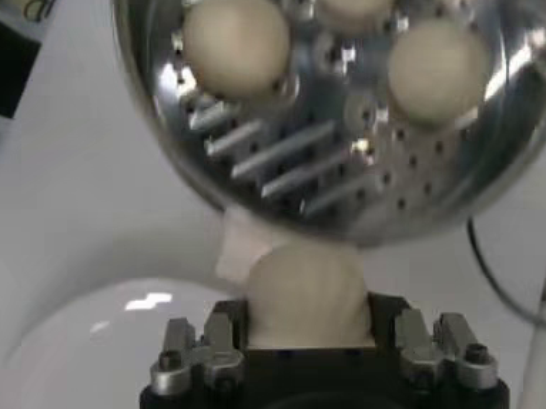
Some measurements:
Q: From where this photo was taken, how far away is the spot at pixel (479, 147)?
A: 34.4 centimetres
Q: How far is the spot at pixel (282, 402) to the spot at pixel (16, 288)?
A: 42.5 centimetres
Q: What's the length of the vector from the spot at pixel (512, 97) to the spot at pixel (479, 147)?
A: 4.2 centimetres
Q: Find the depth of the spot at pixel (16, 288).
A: 47.4 centimetres
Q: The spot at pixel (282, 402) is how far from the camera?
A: 13.6 centimetres
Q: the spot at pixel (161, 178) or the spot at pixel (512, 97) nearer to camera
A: the spot at pixel (512, 97)
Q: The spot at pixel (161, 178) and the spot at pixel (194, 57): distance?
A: 18.9 centimetres
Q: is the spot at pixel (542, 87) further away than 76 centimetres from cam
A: no
